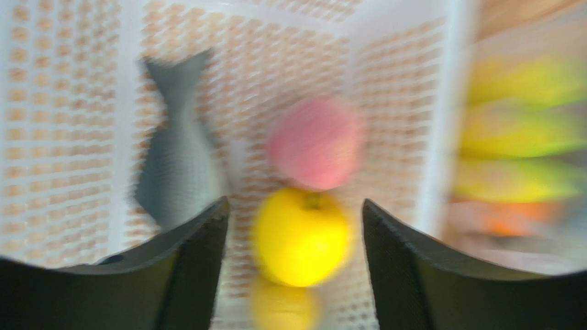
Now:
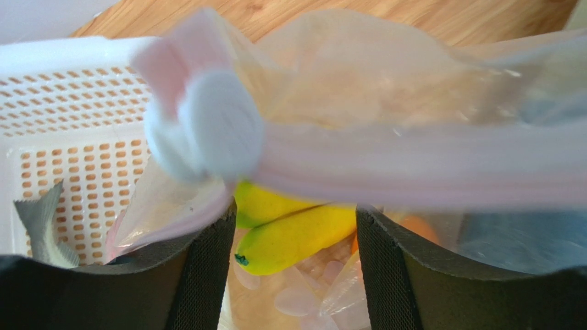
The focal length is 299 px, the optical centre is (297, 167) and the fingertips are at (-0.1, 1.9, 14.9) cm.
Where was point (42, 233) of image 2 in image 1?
[180, 105]
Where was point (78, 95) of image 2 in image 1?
out of view
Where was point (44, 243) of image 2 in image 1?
[181, 117]
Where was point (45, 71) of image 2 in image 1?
out of view
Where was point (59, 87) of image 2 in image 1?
out of view
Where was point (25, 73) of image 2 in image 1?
out of view
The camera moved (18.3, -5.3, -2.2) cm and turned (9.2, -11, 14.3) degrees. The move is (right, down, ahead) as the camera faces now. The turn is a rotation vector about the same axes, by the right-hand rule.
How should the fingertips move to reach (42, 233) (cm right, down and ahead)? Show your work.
Match in image 1: (180, 105)
Lens distortion: small
Corrected for the turn = (180, 105) rotated by (-9.2, 11, -14.3) degrees = (238, 177)
Shift in x = 238 - 42 = 196 px
Pixels from centre = 238 - 297 = -59 px
Depth = (focal length · move right - pixels from centre · move ahead) / shift = (299 · 18.3 - (-59) · (-2.2)) / 196 = (5471.7 - 129.8) / 196 = 5341.9 / 196 = 27.3 cm
Right of the camera ≈ -23.6 cm
Down from the camera ≈ 6.1 cm
From the fingertips = (right, down, depth) - fingertips = (-23.6, 6.1, 27.3) - (-0.1, 1.9, 14.9) = (-23.5, 4.2, 12.4) cm
If I closed now, would that point be between the fingertips? no
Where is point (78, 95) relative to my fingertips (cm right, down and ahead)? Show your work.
Match in image 1: out of view, so can't triangulate
Depth ≈ 24.8 cm
Right of the camera ≈ -18.4 cm
Down from the camera ≈ -6.1 cm
From the fingertips = (right, down, depth) - fingertips = (-18.4, -6.1, 24.8) - (-0.1, 1.9, 14.9) = (-18.3, -8.0, 9.9) cm
If I closed now, would that point be between the fingertips? no
